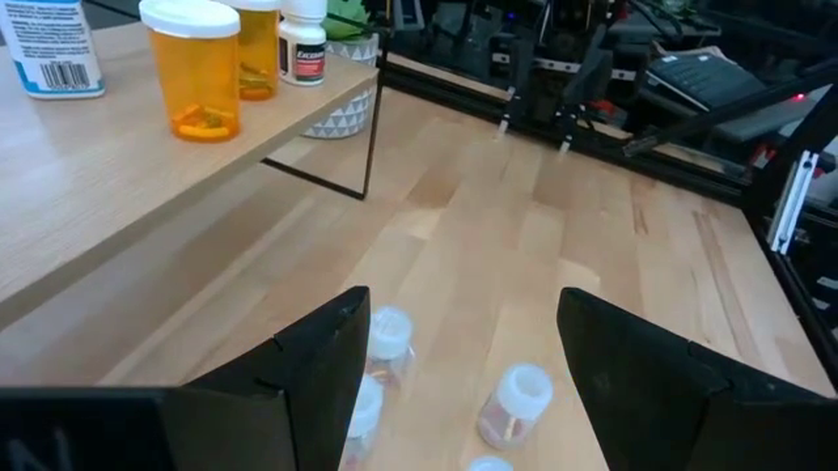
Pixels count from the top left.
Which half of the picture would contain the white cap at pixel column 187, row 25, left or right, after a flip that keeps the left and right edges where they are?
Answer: left
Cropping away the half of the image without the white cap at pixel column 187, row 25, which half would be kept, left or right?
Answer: left
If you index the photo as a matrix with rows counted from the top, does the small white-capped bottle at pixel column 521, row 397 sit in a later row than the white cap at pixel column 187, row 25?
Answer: yes
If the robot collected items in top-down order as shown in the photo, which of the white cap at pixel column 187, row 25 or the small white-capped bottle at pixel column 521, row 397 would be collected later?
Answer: the small white-capped bottle
